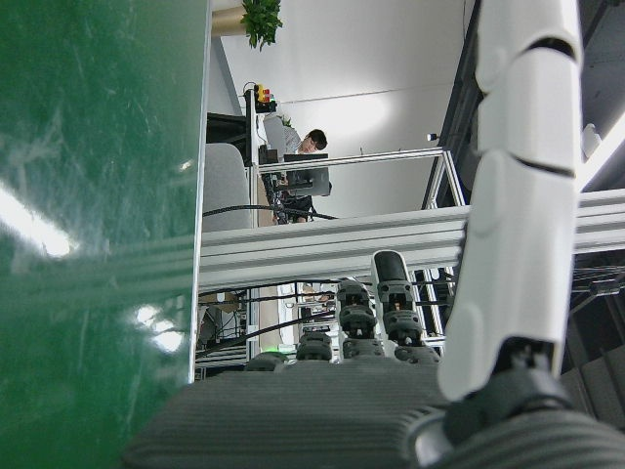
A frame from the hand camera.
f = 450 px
Input: Looking at this photo, what's the depth of the spot at column 127, row 112, in inches?
Output: 9.6 inches.
Input: What's the distance to the spot at column 118, row 358 from the camera position, in inches?
Output: 8.1 inches.
Input: Identify whichever of the spot at column 34, row 236 and the spot at column 129, row 184 lies farther from the camera.
Output: The spot at column 129, row 184.
Input: distance from camera to the spot at column 434, row 362, in inches?
Output: 7.7 inches.
Input: Depth to the spot at column 169, row 70, please. Answer in inches.
Output: 13.0 inches.
